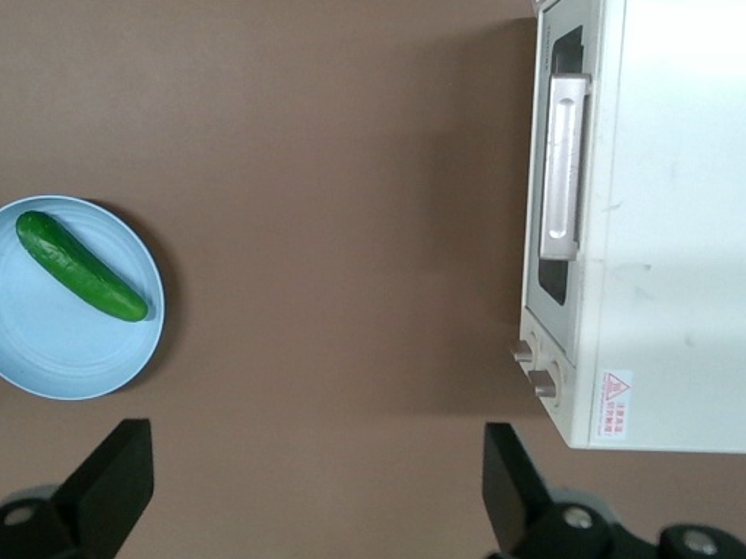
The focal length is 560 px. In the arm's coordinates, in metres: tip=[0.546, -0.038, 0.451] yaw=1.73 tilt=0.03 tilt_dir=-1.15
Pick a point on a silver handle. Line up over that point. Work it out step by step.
Silver handle: at (567, 86)
Where the gripper would land: (368, 222)
Offset right in the picture ≈ 0.146 m
Offset up in the picture ≈ 0.117 m
Picture right, in the arm's axes = (cos(yaw), sin(yaw)) = (cos(1.73), sin(1.73)) = (-0.159, 0.987)
Picture up, in the arm's axes = (-sin(yaw), cos(yaw)) = (-0.987, -0.159)
Move = offset right × picture right + offset up × picture up = 0.146 × (-0.159, 0.987) + 0.117 × (-0.987, -0.159) = (-0.139, 0.125) m
New position = tip + move = (0.546, -0.038) + (-0.139, 0.125) = (0.407, 0.087) m
Distance to move = √((-0.139)² + 0.125²) = 0.187 m
Already lined up (within 0.02 m)? 0.187 ≥ 0.02, so no
